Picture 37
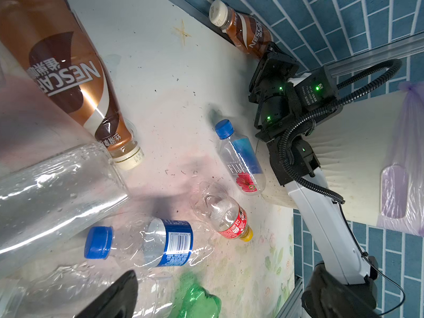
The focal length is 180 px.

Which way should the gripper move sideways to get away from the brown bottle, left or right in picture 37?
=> right
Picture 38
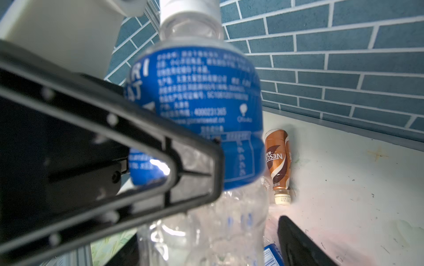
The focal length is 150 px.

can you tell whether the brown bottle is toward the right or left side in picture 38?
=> right
